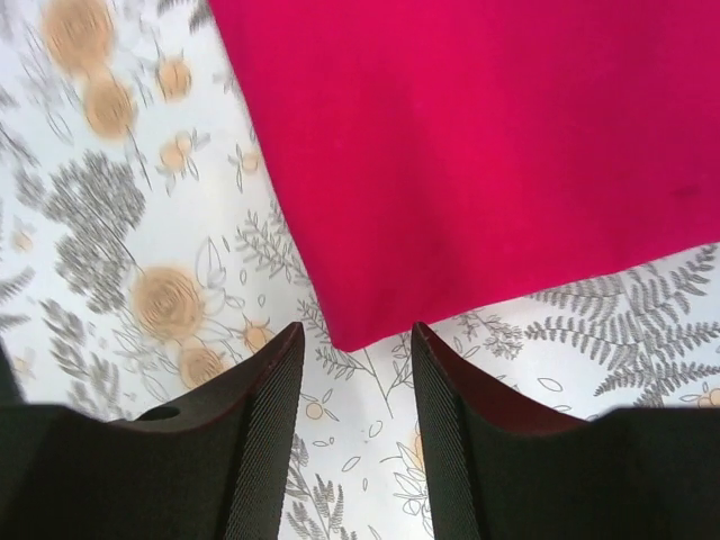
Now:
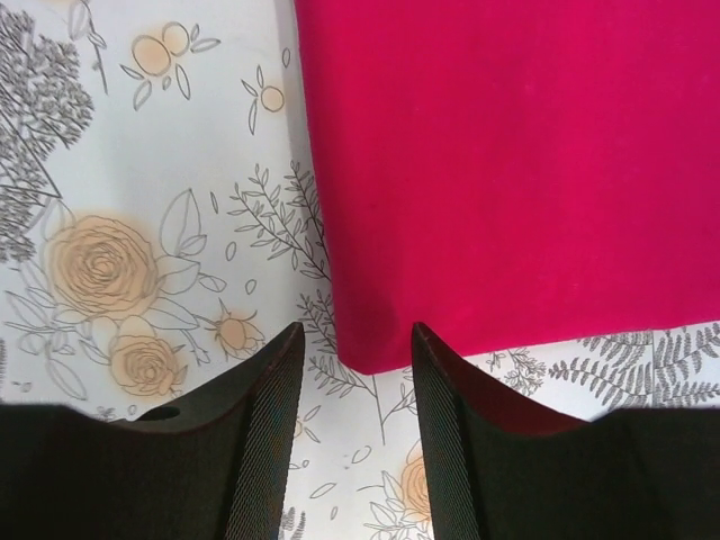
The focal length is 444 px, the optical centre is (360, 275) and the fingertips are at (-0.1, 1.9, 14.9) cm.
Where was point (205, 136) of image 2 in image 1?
[212, 201]
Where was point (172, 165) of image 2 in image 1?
[196, 225]
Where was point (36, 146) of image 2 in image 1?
[118, 232]
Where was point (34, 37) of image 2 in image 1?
[107, 164]
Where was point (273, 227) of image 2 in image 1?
[268, 253]
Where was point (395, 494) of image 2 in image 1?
[413, 463]
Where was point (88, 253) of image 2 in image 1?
[155, 296]
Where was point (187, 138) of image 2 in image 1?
[201, 205]
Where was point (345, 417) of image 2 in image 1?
[355, 397]
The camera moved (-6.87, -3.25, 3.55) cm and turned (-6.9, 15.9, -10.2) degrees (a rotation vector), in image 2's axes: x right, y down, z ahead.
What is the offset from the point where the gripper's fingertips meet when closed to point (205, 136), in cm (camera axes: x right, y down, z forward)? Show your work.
Same point in image 1: (212, 201)
Lens distortion: small
With the camera's turn undone = (212, 201) rotated by (6.9, -15.9, 10.2) degrees = (74, 87)
Disparity in x = 74 - 205 = -131 px
Pixels from centre = 74 - 360 = -286 px
Depth = (focal length · move right - pixels from centre · move ahead) / disparity = (444 · (-6.87) - (-286) · 3.55) / (-131) = (-3050.28 - (-1015.3)) / (-131) = -2034.98 / (-131) = 15.5 cm
Right of the camera = (x - centre x) · depth / focal length = (205 - 360) · 15.5 / 444 = -5.4 cm
Down from the camera = (y - centre y) · depth / focal length = (136 - 275) · 15.5 / 444 = -4.9 cm
From the fingertips = (right, down, depth) - fingertips = (-5.4, -4.9, 15.5) - (-0.1, 1.9, 14.9) = (-5.3, -6.8, 0.6) cm
If I closed now, would that point be between the fingertips? no
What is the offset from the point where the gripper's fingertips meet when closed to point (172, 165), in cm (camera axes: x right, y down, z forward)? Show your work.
Same point in image 1: (196, 225)
Lens distortion: small
With the camera's turn undone = (196, 225) rotated by (6.9, -15.9, 10.2) degrees = (48, 111)
Disparity in x = 48 - 172 = -124 px
Pixels from centre = 48 - 360 = -312 px
Depth = (focal length · move right - pixels from centre · move ahead) / disparity = (444 · (-6.87) - (-312) · 3.55) / (-124) = (-3050.28 - (-1107.6)) / (-124) = -1942.68 / (-124) = 15.7 cm
Right of the camera = (x - centre x) · depth / focal length = (172 - 360) · 15.7 / 444 = -6.6 cm
Down from the camera = (y - centre y) · depth / focal length = (165 - 275) · 15.7 / 444 = -3.9 cm
From the fingertips = (right, down, depth) - fingertips = (-6.6, -3.9, 15.7) - (-0.1, 1.9, 14.9) = (-6.5, -5.8, 0.8) cm
If I closed now, would that point be between the fingertips? no
